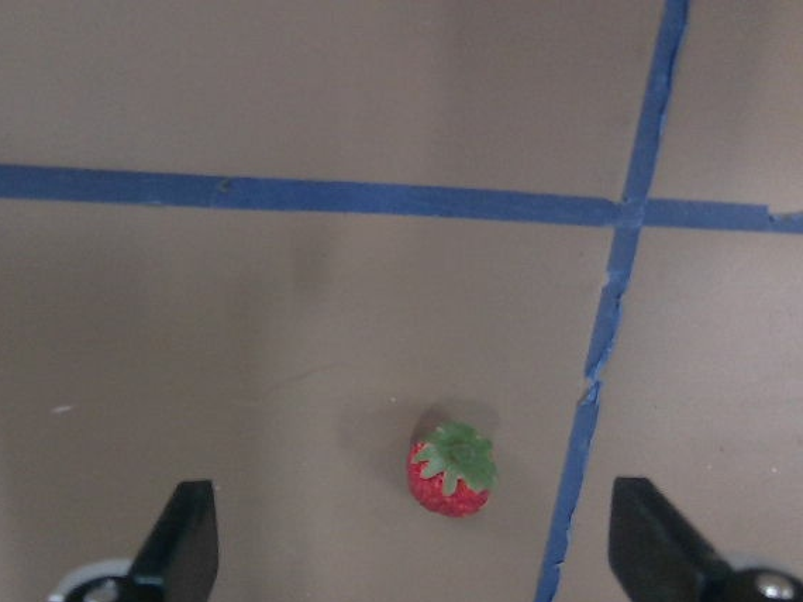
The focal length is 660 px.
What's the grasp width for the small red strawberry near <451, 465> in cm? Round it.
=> 3 centimeters wide.
